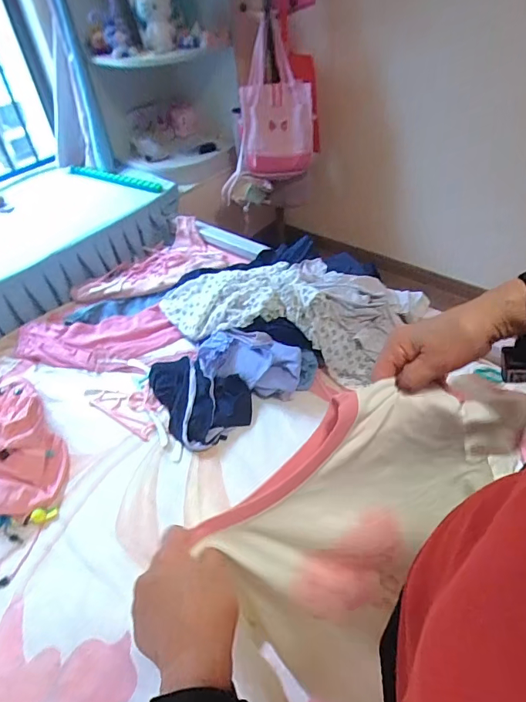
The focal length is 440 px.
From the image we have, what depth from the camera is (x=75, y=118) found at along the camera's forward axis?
2.007m

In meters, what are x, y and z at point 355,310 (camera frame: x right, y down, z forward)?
(0.255, -0.111, 1.195)

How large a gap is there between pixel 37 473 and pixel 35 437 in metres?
0.091

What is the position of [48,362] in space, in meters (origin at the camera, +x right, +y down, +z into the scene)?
(-0.659, 0.037, 1.341)

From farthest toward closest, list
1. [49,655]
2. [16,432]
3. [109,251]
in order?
1. [109,251]
2. [16,432]
3. [49,655]

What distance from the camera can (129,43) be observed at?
181.3 centimetres

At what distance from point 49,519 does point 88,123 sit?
5.828 feet

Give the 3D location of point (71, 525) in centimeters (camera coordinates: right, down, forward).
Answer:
(-41.7, 38.0, 94.8)

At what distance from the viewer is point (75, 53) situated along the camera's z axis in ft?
6.098

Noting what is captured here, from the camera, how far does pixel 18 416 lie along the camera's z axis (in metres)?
1.053

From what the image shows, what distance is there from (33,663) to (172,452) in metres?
0.464

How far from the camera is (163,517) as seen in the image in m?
0.951

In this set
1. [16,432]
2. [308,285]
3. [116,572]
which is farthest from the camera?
[308,285]

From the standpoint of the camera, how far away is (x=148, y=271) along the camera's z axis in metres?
1.676

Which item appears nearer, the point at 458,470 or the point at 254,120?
the point at 458,470

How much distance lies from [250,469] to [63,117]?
191.6cm

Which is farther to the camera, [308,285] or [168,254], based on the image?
[168,254]

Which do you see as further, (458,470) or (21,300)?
(21,300)

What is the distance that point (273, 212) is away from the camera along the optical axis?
7.156 feet

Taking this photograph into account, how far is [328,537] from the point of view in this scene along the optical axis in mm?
452

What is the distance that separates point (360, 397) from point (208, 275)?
111.5cm

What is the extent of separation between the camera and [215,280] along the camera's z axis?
1429mm

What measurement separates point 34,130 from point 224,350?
1.836m
